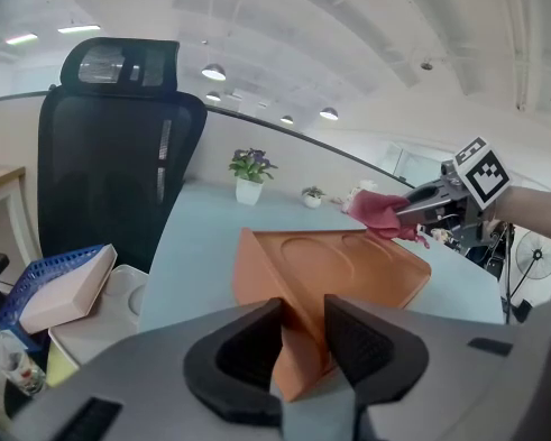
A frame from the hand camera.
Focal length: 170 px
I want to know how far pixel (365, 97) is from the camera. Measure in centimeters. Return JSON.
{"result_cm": 347.1}
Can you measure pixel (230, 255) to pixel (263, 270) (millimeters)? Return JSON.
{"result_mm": 142}
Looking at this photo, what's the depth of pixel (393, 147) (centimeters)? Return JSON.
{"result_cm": 376.8}
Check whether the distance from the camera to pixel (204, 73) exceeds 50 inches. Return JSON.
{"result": true}
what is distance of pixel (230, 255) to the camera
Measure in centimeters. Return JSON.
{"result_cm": 26.6}
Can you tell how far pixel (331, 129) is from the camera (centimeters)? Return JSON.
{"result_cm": 466.8}
